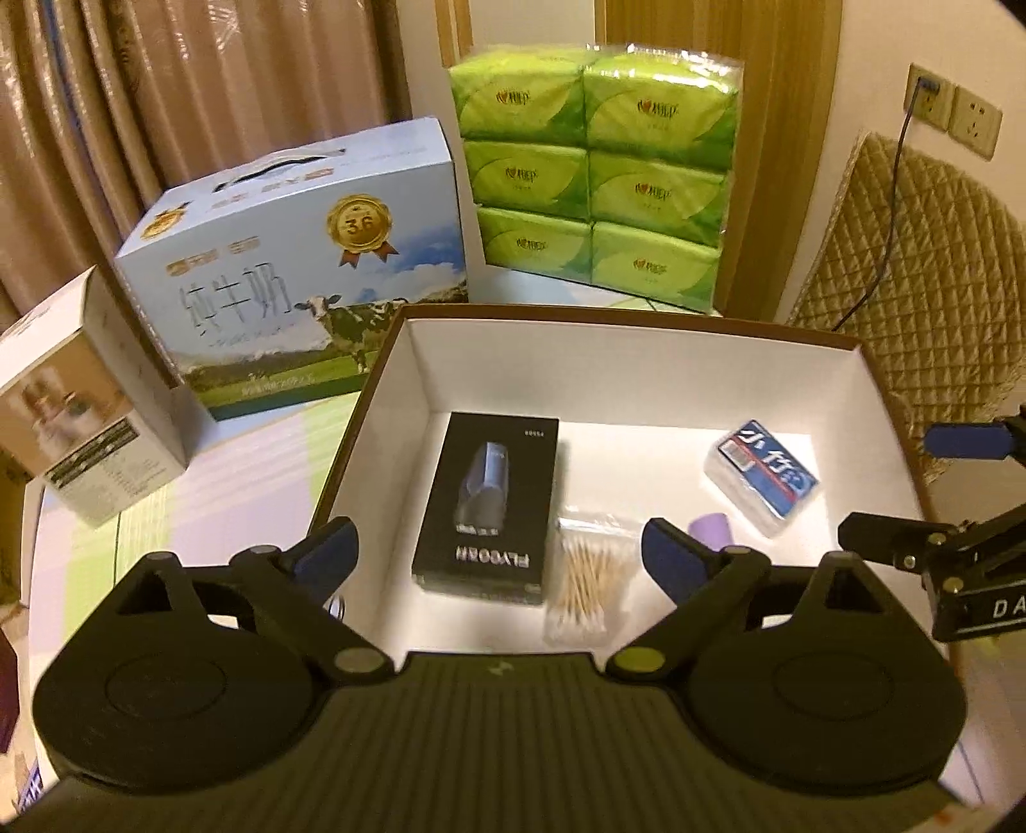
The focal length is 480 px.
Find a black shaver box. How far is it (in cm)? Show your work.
Pixel: (486, 516)
Opposite edges: (428, 500), (549, 512)
Apparent span = sqrt((549 - 428)**2 + (512 - 500)**2) = 122 px
True span ~ 7.7 cm
Depth = focal length * true span / apparent span = 480 * 7.7 / 122 = 30.3 cm
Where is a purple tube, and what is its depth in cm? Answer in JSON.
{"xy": [710, 530], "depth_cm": 29.0}
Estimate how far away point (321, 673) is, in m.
0.058
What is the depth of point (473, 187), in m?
0.468
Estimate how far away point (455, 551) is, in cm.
27.8
